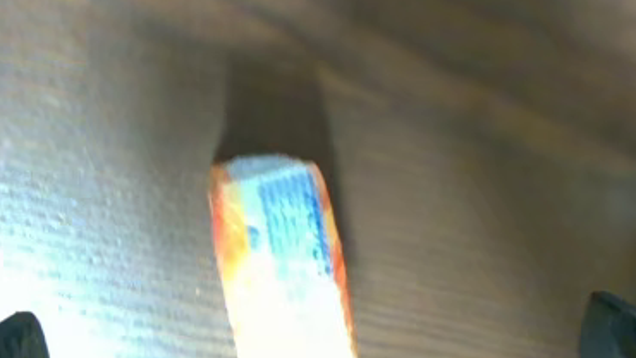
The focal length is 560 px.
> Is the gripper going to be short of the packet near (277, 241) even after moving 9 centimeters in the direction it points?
no
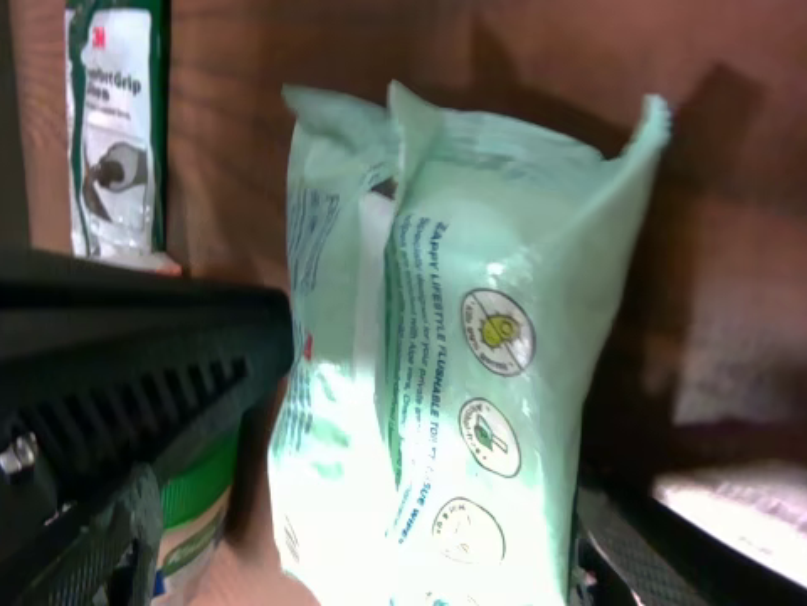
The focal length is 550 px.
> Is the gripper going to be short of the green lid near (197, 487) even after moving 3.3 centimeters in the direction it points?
yes
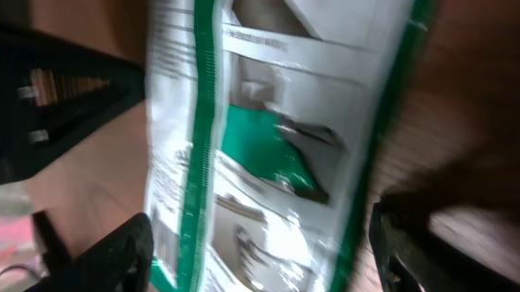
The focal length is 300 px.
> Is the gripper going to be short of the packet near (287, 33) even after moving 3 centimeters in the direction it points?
yes
